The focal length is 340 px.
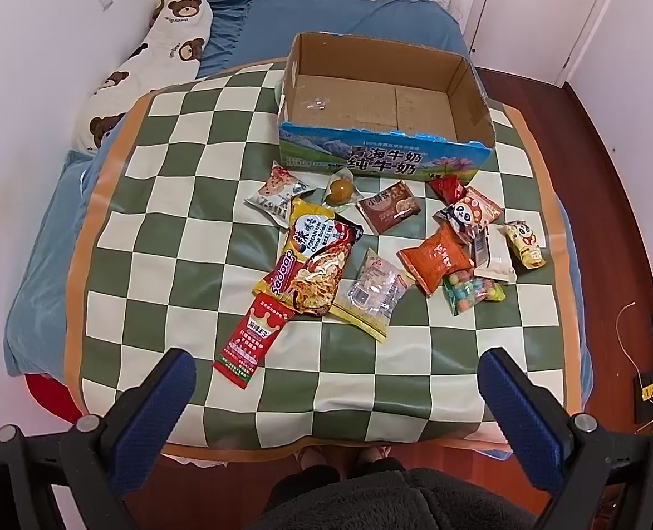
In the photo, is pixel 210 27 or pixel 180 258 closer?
pixel 180 258

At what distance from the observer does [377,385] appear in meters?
0.455

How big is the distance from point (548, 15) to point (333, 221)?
7.524 feet

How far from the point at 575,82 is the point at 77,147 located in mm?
3062

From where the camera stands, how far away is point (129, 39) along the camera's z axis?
106.5cm

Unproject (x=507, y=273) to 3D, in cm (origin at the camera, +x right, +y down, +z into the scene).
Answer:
(30.4, 1.6, 52.1)

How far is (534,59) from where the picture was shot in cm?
181.7

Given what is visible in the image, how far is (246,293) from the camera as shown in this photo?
48.8 cm

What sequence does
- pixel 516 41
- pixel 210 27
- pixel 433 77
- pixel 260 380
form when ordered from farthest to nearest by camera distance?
pixel 516 41, pixel 210 27, pixel 433 77, pixel 260 380

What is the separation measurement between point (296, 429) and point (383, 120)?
1.818ft

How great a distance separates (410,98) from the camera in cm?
63.9

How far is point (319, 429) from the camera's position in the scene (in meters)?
0.444

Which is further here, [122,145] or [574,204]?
[574,204]

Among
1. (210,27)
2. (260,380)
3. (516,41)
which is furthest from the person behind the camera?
(516,41)

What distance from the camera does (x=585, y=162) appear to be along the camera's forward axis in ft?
5.527

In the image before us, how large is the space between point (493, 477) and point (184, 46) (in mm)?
2125

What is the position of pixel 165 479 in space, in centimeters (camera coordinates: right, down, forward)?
(-62.4, 83.6, 103.7)

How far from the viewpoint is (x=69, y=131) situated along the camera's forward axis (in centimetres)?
85.6

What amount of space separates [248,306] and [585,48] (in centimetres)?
278.9

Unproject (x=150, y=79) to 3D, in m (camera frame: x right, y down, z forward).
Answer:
(-0.657, -0.676, 1.019)

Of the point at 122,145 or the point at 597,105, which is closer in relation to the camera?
the point at 122,145

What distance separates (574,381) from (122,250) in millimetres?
772

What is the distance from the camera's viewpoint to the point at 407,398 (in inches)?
17.54
